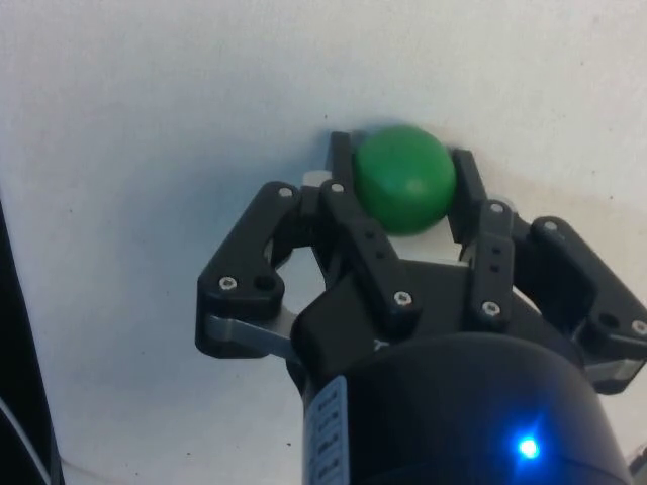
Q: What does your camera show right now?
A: My black two-fingered gripper is around a round green object, above a pale surface.
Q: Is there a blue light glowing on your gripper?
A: Yes, a blue light is glowing on it.
Q: Okay, the point at (42,296) versus the ball located at (402,179): which one's closer to the camera? Tell me briefly.
A: It's the ball located at (402,179).
Q: Which is nearer to the camera, would you say: the point at (616,46) or the point at (156,392)? Tell me briefly.
A: Looks like the point at (616,46).
Q: Distance from the point at (616,46) to the ball located at (402,179)? [cm] Tell me briefly.
A: It's about 9.3 centimeters.
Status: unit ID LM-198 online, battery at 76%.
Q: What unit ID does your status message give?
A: LM-198
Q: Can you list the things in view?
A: A gripper, a green ball, a pale surface
